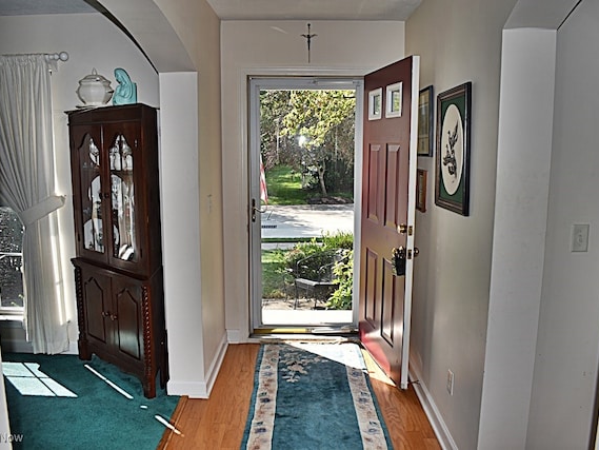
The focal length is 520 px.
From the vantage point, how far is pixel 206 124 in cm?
340

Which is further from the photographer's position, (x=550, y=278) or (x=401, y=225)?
(x=401, y=225)

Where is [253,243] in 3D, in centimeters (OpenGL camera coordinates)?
(-38, -15, -427)

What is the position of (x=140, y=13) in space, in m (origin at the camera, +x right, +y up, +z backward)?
(-0.69, 0.92, -2.29)

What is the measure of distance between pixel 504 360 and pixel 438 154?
48.4 inches

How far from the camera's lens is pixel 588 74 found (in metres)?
2.04

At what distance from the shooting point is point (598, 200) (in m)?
2.12

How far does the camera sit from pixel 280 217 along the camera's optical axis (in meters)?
4.31

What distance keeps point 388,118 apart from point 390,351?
1.52m

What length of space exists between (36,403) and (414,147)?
2.76 m

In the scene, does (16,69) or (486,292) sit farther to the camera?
(16,69)

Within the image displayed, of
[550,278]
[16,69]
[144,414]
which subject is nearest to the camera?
[550,278]

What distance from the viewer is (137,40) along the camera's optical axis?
2.65 meters

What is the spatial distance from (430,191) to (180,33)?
169cm

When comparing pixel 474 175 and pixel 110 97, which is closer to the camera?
pixel 474 175

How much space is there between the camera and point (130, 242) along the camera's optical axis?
10.8ft

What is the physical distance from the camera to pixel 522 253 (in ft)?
6.84

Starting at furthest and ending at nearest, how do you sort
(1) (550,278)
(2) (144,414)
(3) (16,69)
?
(3) (16,69), (2) (144,414), (1) (550,278)

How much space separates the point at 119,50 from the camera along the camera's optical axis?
12.2 ft

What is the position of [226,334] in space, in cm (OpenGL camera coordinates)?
(-58, -88, -420)

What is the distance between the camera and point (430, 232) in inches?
126

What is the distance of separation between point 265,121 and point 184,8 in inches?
59.7

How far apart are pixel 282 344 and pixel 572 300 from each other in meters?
2.48
